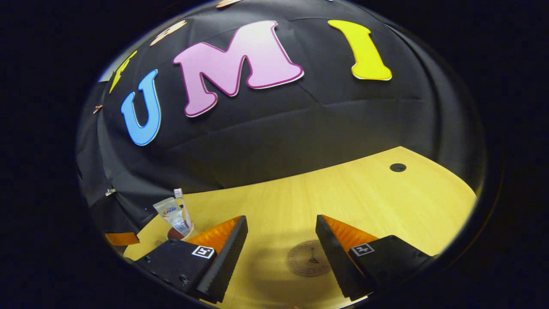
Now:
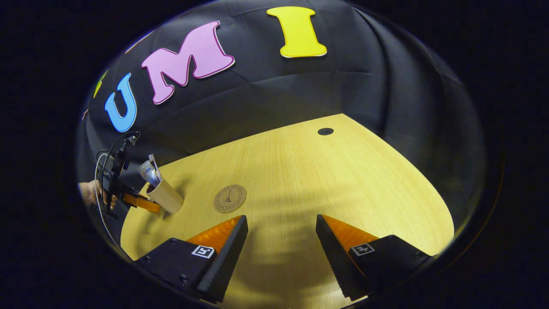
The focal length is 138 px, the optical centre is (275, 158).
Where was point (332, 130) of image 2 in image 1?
[404, 166]
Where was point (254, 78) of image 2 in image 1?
[325, 99]
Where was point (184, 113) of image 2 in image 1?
[226, 135]
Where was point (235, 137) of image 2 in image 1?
[290, 172]
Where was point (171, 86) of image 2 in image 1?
[214, 95]
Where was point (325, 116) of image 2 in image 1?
[387, 149]
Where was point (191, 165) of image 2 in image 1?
[228, 202]
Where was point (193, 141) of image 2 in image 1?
[232, 172]
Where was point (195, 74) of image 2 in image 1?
[250, 82]
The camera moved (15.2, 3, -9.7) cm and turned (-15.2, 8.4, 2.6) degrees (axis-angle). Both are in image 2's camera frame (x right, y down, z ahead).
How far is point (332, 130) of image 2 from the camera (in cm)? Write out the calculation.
In image 1: (404, 166)
Lens distortion: too large to triangulate
Depth ≈ 41.3 cm
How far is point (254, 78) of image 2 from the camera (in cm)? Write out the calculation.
In image 1: (325, 99)
Lens distortion: too large to triangulate
Depth ≈ 38.2 cm
